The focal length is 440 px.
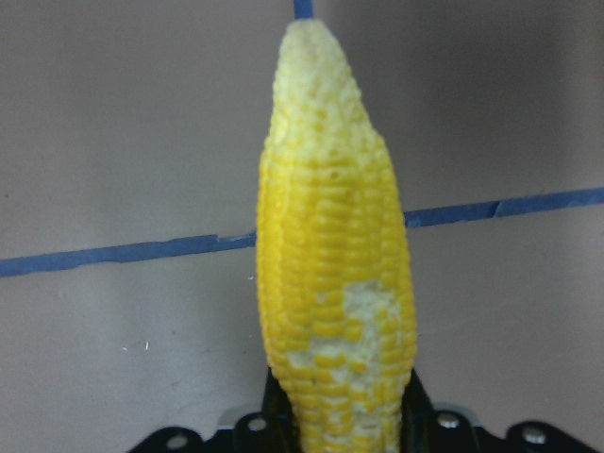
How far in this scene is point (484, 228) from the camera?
0.856 ft

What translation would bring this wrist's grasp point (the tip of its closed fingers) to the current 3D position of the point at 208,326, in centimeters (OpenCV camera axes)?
(-6.9, 0.0, 9.9)

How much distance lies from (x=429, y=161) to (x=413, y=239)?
0.046 metres

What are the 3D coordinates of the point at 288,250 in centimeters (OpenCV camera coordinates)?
(-0.4, 0.5, 10.5)

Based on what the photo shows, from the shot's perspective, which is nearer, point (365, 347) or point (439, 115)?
point (365, 347)

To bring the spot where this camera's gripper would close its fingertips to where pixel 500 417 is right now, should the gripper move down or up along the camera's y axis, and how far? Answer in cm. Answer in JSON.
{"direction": "down", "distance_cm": 6.7}

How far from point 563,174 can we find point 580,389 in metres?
0.144

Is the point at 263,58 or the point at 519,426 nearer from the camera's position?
the point at 519,426

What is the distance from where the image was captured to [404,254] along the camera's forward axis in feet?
0.369

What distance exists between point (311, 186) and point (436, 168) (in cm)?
16.9

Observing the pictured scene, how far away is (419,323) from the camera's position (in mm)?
269

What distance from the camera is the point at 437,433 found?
0.113 meters

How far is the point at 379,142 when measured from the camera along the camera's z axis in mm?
109

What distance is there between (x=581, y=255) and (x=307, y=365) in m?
0.235

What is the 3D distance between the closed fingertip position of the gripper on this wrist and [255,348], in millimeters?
113

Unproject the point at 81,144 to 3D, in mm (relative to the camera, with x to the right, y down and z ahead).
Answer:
(-120, -45, 235)

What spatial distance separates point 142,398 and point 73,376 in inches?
1.66

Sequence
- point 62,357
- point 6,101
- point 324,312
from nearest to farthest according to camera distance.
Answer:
1. point 324,312
2. point 6,101
3. point 62,357

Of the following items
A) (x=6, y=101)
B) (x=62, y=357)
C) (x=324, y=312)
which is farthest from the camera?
(x=62, y=357)

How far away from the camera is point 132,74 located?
0.230 meters

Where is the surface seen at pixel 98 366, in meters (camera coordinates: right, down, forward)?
(-0.122, 0.082, 0.258)

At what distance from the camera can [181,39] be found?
9.00 inches

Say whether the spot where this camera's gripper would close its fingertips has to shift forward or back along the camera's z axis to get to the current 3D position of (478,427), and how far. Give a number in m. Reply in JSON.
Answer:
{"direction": "back", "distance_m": 0.048}

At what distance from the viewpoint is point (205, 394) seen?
26.7cm

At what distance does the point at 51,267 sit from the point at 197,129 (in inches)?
4.47

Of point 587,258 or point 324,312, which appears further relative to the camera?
point 587,258

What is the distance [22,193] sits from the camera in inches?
9.33
